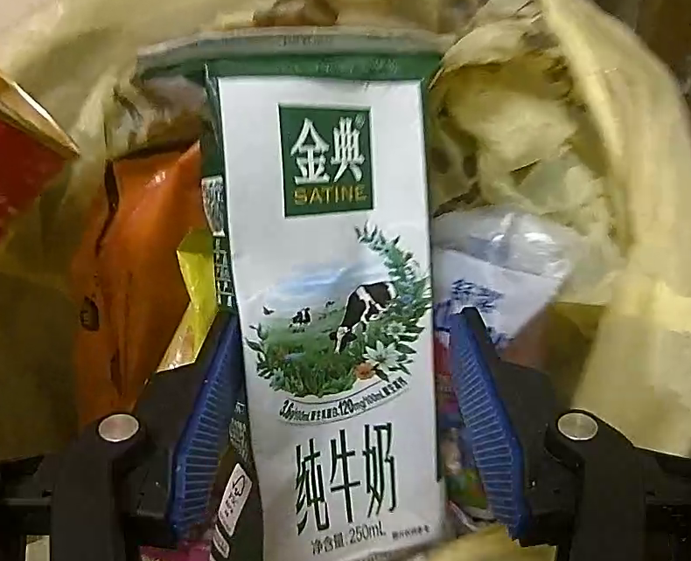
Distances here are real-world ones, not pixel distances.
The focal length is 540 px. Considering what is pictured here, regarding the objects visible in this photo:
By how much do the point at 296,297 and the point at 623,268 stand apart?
0.072m

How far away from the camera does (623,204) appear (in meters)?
0.115

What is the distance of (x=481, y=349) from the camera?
0.341 feet

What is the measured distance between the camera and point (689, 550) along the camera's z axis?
63 millimetres

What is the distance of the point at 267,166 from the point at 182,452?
0.061 metres

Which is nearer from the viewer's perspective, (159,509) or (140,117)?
(159,509)

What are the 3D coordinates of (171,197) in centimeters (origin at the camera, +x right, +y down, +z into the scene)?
(-4.9, -2.2, 14.6)

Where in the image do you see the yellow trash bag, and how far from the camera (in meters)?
(653, 302), 0.099 meters

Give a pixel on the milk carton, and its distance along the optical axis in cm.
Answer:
(341, 302), 11.5 cm

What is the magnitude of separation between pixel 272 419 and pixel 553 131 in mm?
106

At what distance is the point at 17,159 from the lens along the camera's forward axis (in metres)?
0.103

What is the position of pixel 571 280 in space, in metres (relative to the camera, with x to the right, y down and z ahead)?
(0.055, 0.001, 0.125)

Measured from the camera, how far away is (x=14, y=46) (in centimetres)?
14.6

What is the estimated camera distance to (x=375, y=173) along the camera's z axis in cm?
12.3

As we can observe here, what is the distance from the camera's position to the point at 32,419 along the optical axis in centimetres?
16.5

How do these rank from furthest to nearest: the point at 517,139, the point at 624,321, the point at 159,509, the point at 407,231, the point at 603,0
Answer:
the point at 603,0 → the point at 517,139 → the point at 407,231 → the point at 624,321 → the point at 159,509

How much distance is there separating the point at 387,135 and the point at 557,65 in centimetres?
5.8

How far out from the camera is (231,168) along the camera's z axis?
108 mm

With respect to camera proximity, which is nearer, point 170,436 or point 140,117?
point 170,436
